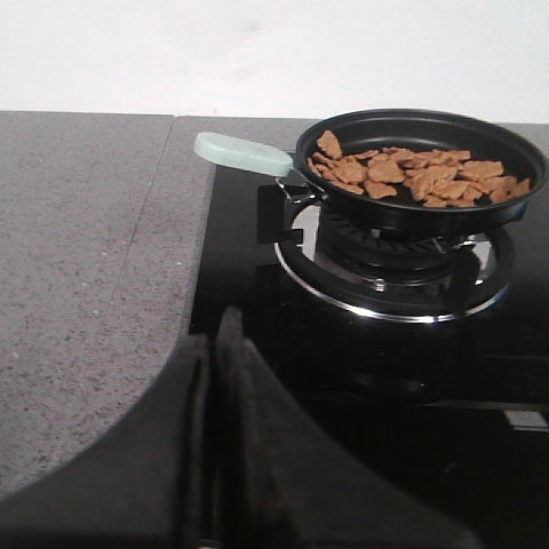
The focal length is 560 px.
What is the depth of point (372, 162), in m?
0.413
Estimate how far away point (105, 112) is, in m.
0.689
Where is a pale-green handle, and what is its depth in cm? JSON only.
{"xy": [243, 154], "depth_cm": 33.6}
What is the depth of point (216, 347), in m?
0.123
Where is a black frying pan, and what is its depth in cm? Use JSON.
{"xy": [422, 160], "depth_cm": 40.0}
